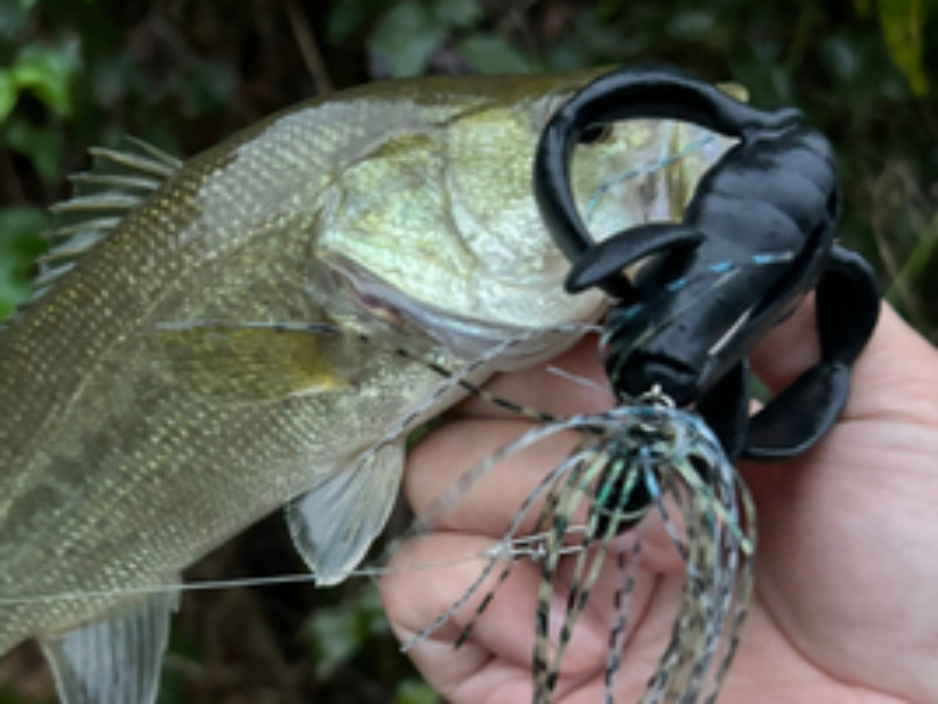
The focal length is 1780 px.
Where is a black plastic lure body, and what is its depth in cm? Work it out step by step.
Pixel: (715, 260)
Opposite edges: (614, 71), (813, 443)
Size in pixels = √((813 − 614)² + (443 − 71)²) = 422 px
Physical size ≈ 6.3 cm
Depth = focal length × physical size / size in pixels = 1780 × 6.3 / 422 = 26.6 cm
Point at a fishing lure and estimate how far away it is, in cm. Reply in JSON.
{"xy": [670, 411], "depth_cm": 26.1}
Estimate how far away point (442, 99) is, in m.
0.334
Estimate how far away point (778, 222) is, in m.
0.264
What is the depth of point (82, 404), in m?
0.359
